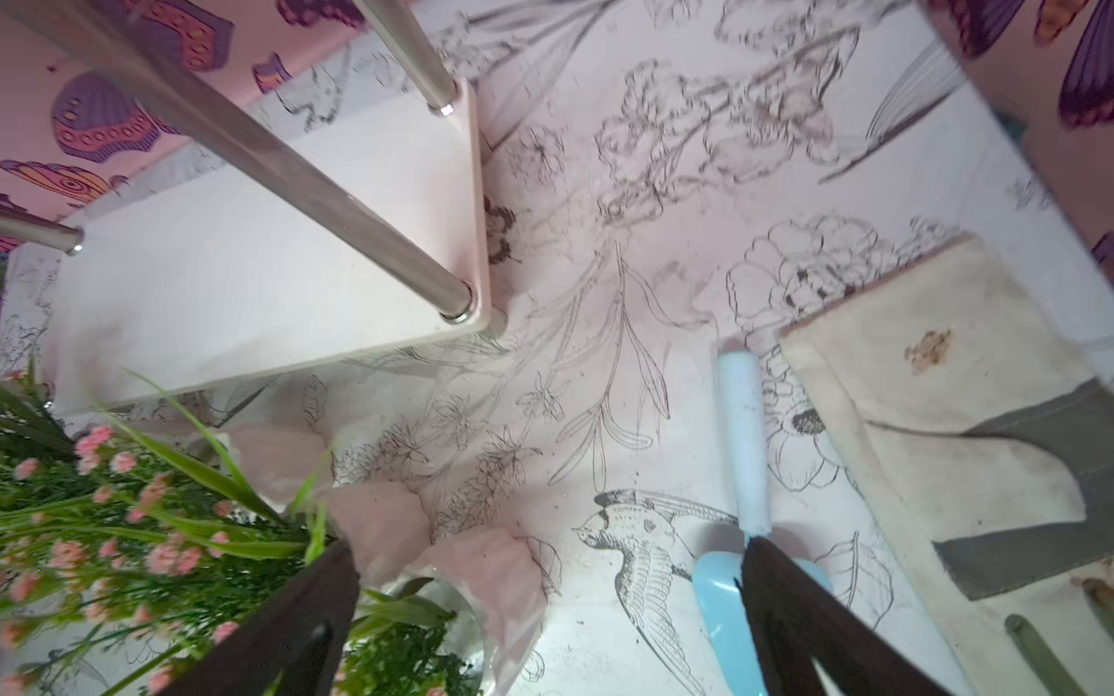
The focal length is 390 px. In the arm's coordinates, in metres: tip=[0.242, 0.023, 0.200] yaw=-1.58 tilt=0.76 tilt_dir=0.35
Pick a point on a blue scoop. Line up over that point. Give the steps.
Blue scoop: at (717, 571)
Where the gripper would land: (636, 486)
Offset right in the image ~ 0.047 m
Offset up in the image ~ -0.042 m
Image right, in the arm's axes = (cos(yaw), sin(yaw)) = (cos(-1.58), sin(-1.58)) = (-0.009, -1.000)
Image up, in the arm's axes = (-sin(yaw), cos(yaw)) = (1.000, -0.009)
Move = offset right * image right + offset up * image up = 0.047 * (-0.009, -1.000) + (-0.042) * (1.000, -0.009) = (-0.042, -0.047) m
Target = tip + move = (0.242, 0.023) + (-0.042, -0.047) = (0.200, -0.024) m
Length of the move = sqrt((-0.042)**2 + (-0.047)**2) = 0.063 m
Already lined up (within 0.02 m)? 0.063 >= 0.02, so no
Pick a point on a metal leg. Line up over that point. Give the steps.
Metal leg: at (148, 76)
Where the gripper would land: (636, 486)
Offset right in the image ~ -0.093 m
Offset up in the image ~ 0.113 m
Image right, in the arm's axes = (cos(yaw), sin(yaw)) = (cos(-1.58), sin(-1.58)) = (-0.009, -1.000)
Image up, in the arm's axes = (-sin(yaw), cos(yaw)) = (1.000, -0.009)
Move = offset right * image right + offset up * image up = -0.093 * (-0.009, -1.000) + 0.113 * (1.000, -0.009) = (0.114, 0.092) m
Target = tip + move = (0.242, 0.023) + (0.114, 0.092) = (0.356, 0.115) m
Length of the move = sqrt(0.114**2 + 0.092**2) = 0.146 m
Already lined up (within 0.02 m)? 0.146 >= 0.02, so no
